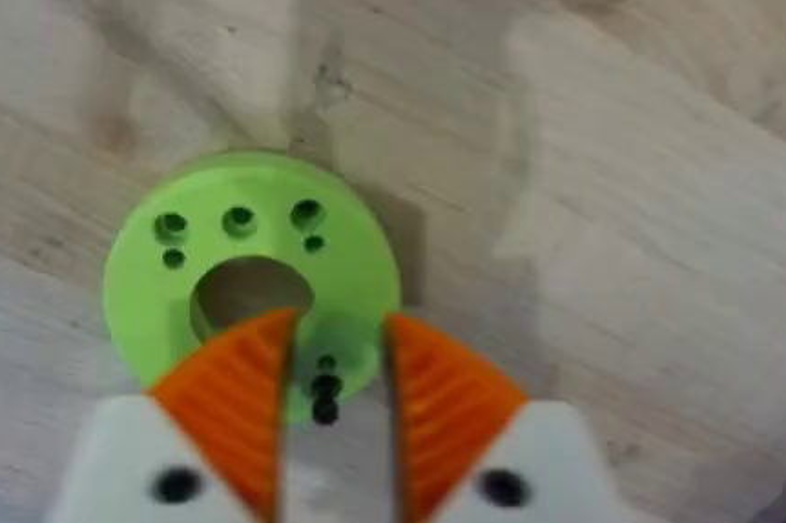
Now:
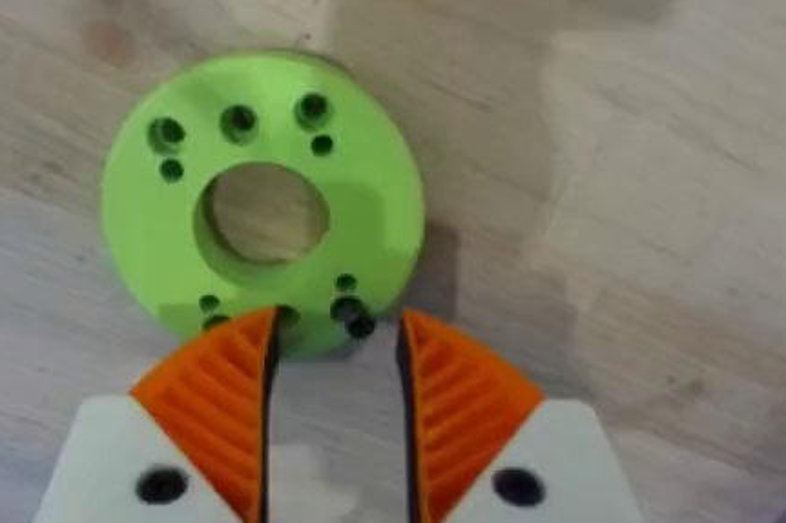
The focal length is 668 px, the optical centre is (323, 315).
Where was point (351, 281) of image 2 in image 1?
[330, 361]
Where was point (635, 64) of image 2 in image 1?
[592, 178]
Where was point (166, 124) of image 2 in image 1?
[172, 218]
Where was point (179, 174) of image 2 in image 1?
[180, 262]
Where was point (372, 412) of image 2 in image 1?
[343, 467]
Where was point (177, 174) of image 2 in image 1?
[179, 262]
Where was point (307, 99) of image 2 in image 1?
[302, 203]
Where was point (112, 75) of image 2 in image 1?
[116, 164]
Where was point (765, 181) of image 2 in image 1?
[698, 280]
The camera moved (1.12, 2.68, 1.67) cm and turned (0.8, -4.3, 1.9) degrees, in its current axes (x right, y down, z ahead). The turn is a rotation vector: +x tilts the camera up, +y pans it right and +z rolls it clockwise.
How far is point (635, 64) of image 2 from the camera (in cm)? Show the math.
Match in image 1: (592, 178)
Lens distortion: small
Corrected for the turn = (592, 178) rotated by (-0.8, 4.3, -1.9) degrees = (647, 173)
Disparity in y = 173 − 64 = 109 px
Pixels from centre = 173 − 315 = -142 px
Depth = (focal length × move down − pixels from centre × move ahead) ÷ disparity = (668 × 2.68 − (-142) × 1.67) ÷ 109 = (1790.24 − (-237.14)) ÷ 109 = 2027.38 ÷ 109 = 18.6 cm
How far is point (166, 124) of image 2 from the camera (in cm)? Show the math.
Match in image 1: (172, 218)
Lens distortion: small
Corrected for the turn = (172, 218) rotated by (-0.8, 4.3, -1.9) degrees = (221, 233)
Disparity in y = 233 − 124 = 109 px
Pixels from centre = 233 − 315 = -82 px
Depth = (focal length × move down − pixels from centre × move ahead) ÷ disparity = (668 × 2.68 − (-82) × 1.67) ÷ 109 = (1790.24 − (-136.94)) ÷ 109 = 1927.18 ÷ 109 = 17.7 cm
